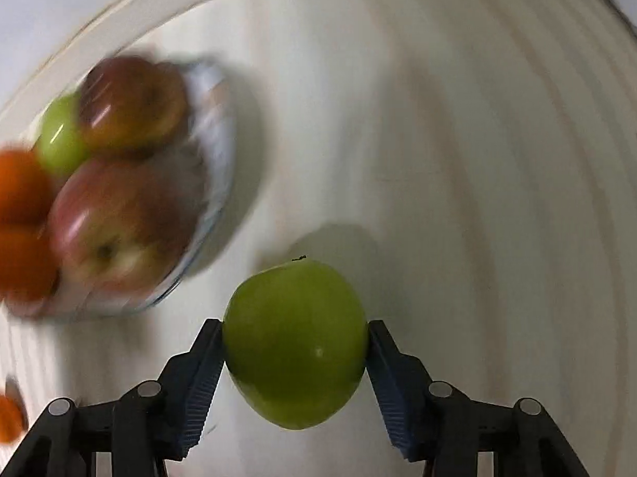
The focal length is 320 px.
Tell me how wide the green apple at (294, 322) is. In m, please. Tell me briefly. I'd put it at 0.048m.
What distance is the green apple at (294, 322) from the camera at? In m, please. Tell me briefly. I'd estimate 0.092m.
